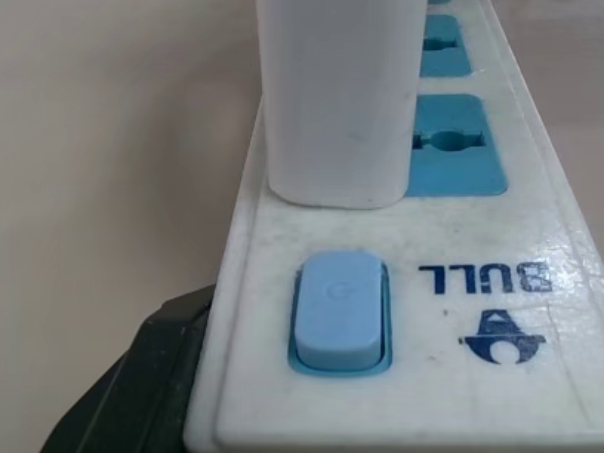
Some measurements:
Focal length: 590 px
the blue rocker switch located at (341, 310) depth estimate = 7.4 cm
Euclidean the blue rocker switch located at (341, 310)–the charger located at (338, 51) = 3.3 cm
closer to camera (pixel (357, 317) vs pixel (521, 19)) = pixel (357, 317)
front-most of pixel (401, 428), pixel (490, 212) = pixel (401, 428)
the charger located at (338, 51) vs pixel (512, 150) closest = the charger located at (338, 51)
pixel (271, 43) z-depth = 7.7 cm
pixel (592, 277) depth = 7.9 cm
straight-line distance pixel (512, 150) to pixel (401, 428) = 6.0 cm
